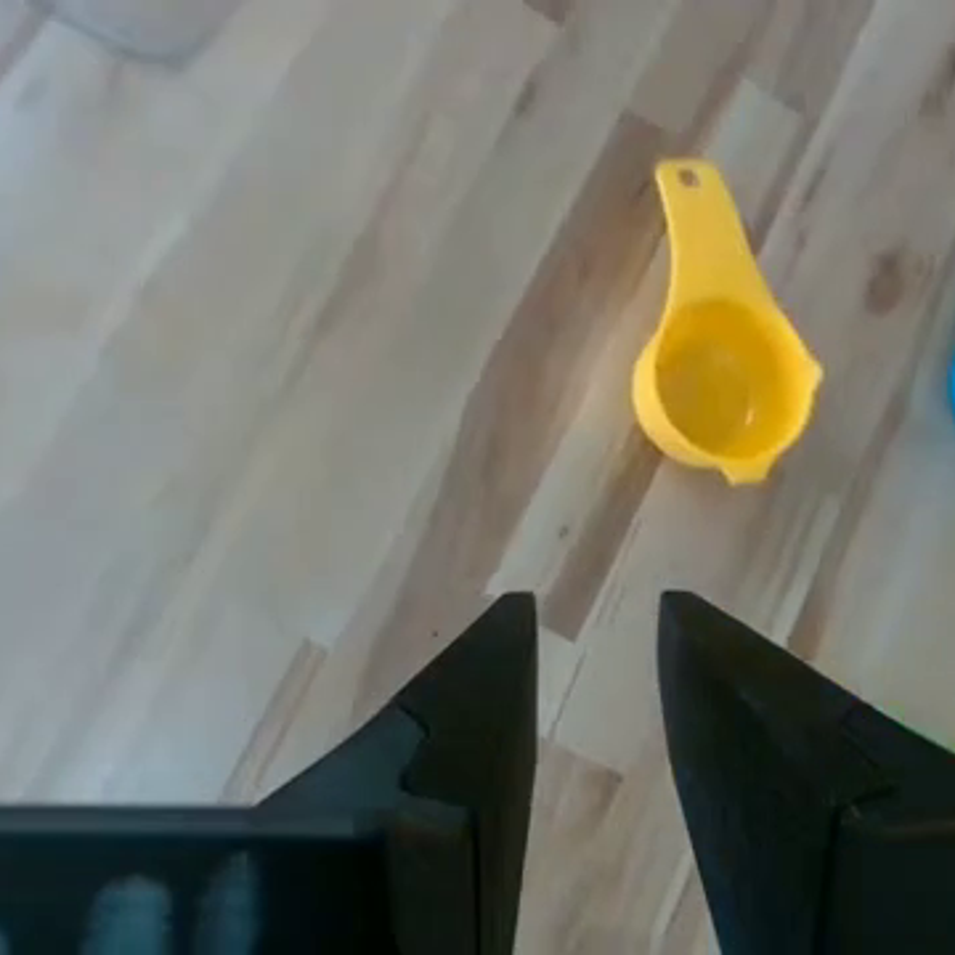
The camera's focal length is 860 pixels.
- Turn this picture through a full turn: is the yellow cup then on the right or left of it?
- right
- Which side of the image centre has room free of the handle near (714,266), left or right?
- left
